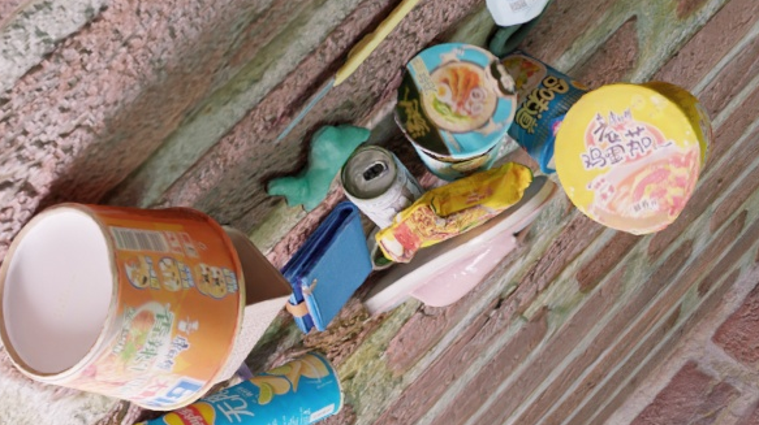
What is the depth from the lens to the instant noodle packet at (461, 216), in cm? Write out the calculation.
Opposite edges: (376, 251), (532, 171)
Actual size across the view ~ 16.3 cm
Size in the image = sqrt((532 - 376)**2 + (251 - 171)**2) = 175 px
Focal length ~ 1190 px
Depth = focal length * actual size / size in the image = 1190 * 16.3 / 175 = 110.8 cm
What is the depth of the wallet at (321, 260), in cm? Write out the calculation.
Opposite edges: (362, 223), (288, 312)
Actual size across the view ~ 11.4 cm
Size in the image = sqrt((362 - 288)**2 + (312 - 223)**2) = 116 px
Depth = focal length * actual size / size in the image = 1190 * 11.4 / 116 = 116.9 cm
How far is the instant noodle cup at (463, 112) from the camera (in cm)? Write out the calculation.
Opposite edges: (452, 42), (452, 180)
Actual size across the view ~ 12.9 cm
Size in the image = 180 - 42 = 138 px
Depth = focal length * actual size / size in the image = 1190 * 12.9 / 138 = 111.2 cm
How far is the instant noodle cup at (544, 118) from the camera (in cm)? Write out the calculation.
Opposite edges: (543, 62), (543, 174)
Actual size across the view ~ 11.1 cm
Size in the image = 174 - 62 = 112 px
Depth = focal length * actual size / size in the image = 1190 * 11.1 / 112 = 117.9 cm
